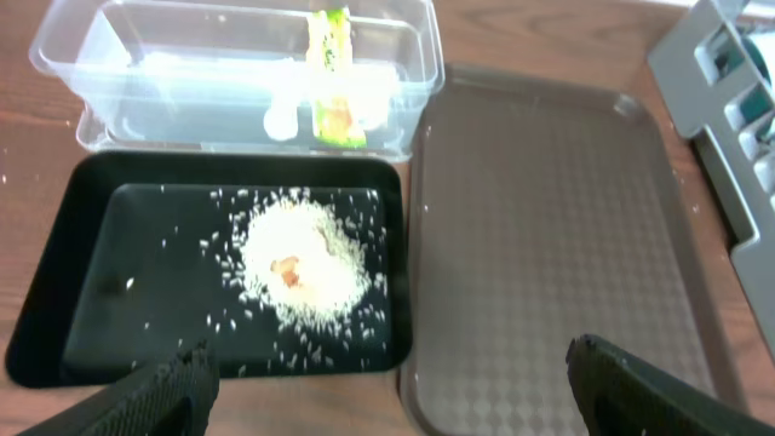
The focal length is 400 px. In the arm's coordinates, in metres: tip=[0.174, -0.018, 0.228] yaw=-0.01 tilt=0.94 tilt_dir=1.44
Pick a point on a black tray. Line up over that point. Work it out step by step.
Black tray: at (138, 211)
Going straight down, the gripper lands at: (340, 401)
Offset right in the image ≈ -0.189 m
Offset up in the image ≈ 0.150 m
Image right, in the arm's axes = (cos(yaw), sin(yaw)) = (cos(-0.01), sin(-0.01)) = (1.000, -0.010)
Image up, in the arm's axes = (-sin(yaw), cos(yaw)) = (0.010, 1.000)
Move = offset right × image right + offset up × image up = -0.189 × (1.000, -0.010) + 0.150 × (0.010, 1.000) = (-0.188, 0.152) m
Target = tip + move = (0.174, -0.018) + (-0.188, 0.152) = (-0.014, 0.134) m
Length of the move = √((-0.188)² + 0.152²) = 0.242 m
Lined up before moving (within 0.02 m)? 0.242 ≥ 0.02, so no
